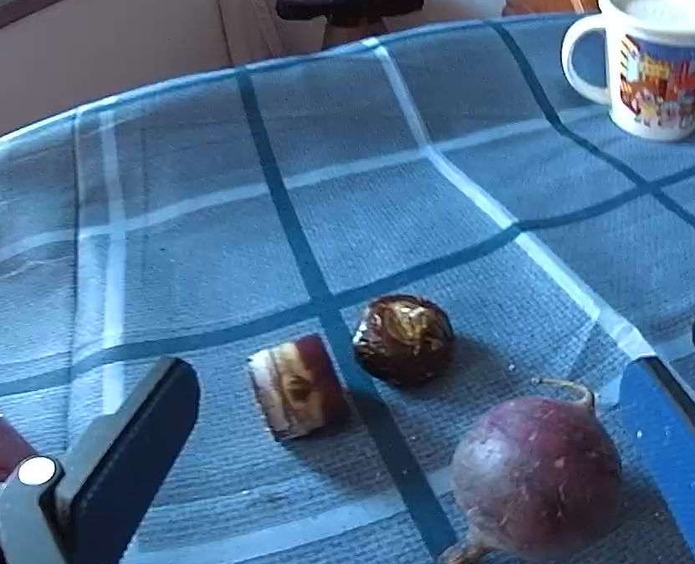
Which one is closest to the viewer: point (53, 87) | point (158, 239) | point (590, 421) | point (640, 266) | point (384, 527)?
point (590, 421)

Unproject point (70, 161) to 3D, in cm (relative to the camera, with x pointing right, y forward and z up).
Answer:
(-19.5, 31.2, 7.6)

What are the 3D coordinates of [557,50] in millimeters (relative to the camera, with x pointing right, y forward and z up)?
(167, 354, 184)

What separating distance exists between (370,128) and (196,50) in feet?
6.429

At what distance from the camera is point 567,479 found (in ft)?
0.376

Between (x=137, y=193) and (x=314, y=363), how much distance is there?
0.652 feet

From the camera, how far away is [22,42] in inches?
43.06

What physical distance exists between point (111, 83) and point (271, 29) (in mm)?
946

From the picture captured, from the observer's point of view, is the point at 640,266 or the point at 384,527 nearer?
the point at 384,527

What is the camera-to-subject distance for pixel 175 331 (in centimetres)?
23.5

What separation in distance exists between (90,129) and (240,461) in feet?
0.855

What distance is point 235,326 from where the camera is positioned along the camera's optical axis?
0.236 metres

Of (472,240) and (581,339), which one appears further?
(472,240)

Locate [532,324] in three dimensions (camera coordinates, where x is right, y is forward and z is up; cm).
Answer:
(7.9, 21.0, -2.0)

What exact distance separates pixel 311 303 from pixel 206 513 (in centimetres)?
11.2

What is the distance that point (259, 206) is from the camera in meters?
0.298

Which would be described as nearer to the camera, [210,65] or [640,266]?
[640,266]

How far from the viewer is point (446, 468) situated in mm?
170

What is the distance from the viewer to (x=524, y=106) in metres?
0.345

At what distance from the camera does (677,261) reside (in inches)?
8.71

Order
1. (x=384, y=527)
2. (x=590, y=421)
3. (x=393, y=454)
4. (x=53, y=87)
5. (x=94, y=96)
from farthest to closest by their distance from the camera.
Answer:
(x=94, y=96), (x=53, y=87), (x=393, y=454), (x=384, y=527), (x=590, y=421)

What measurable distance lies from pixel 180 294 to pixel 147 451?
170 millimetres

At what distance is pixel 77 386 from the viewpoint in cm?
21.3
